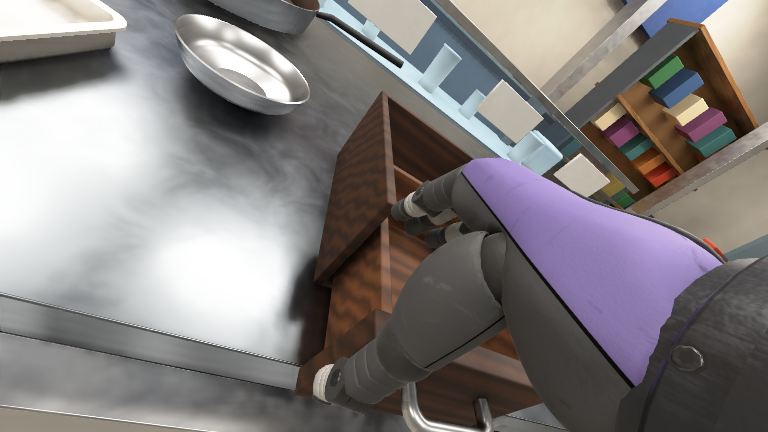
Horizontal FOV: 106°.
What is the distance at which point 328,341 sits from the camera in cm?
25.0

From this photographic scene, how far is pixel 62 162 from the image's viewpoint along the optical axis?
22.8cm

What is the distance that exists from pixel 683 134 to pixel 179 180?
4.057 metres

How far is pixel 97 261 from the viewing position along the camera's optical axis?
202 millimetres

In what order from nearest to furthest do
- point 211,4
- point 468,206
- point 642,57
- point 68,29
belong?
point 468,206 → point 68,29 → point 211,4 → point 642,57

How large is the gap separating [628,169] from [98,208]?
4.158m

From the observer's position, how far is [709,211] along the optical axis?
371.6 cm

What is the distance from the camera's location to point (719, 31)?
8.935ft

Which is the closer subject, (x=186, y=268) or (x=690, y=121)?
(x=186, y=268)

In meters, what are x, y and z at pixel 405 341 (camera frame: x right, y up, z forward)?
(0.007, -0.039, 0.092)

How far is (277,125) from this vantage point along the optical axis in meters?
0.440

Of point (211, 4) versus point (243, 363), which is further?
point (211, 4)

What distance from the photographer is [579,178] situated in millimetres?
1411

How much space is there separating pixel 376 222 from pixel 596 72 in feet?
12.253

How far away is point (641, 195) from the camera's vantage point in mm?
3427

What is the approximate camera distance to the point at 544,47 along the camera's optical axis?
2780mm

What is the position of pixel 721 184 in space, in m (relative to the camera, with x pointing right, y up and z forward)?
(4.310, 0.402, 3.734)

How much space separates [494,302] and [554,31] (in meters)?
3.492

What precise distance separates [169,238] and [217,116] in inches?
7.80

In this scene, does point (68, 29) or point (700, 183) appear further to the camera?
point (700, 183)

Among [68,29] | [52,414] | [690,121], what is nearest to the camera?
[52,414]

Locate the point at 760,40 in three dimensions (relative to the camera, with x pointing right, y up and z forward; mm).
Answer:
(3581, 1669, 2781)

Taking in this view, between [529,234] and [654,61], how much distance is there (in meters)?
3.279
